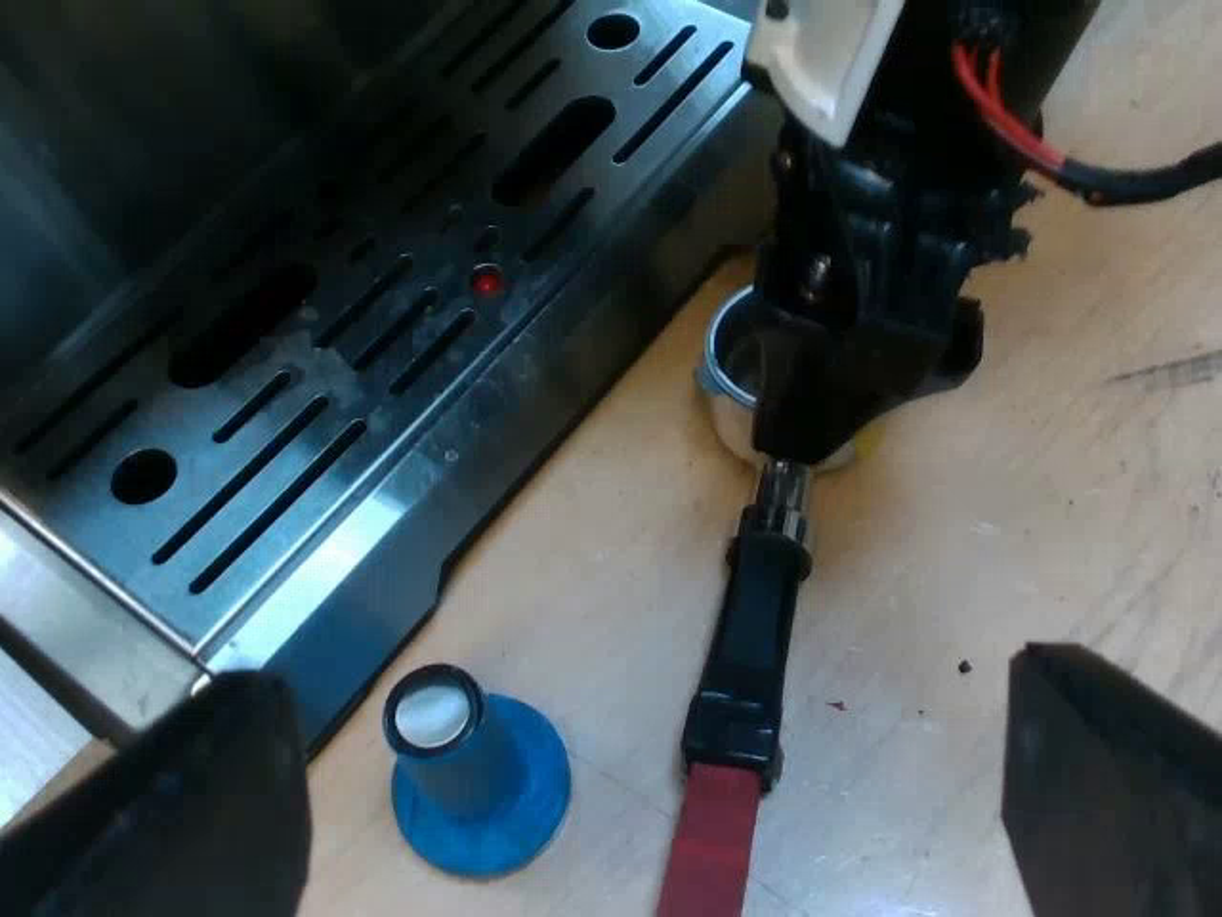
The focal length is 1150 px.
Question: Hey, how wide's the blue tamper at <478, 765>? (in centimetres)
Answer: 4.9

Question: Can you tell me which is farther away, the blue tamper at <478, 765> or the metal holder at <755, 631>?
Answer: metal holder

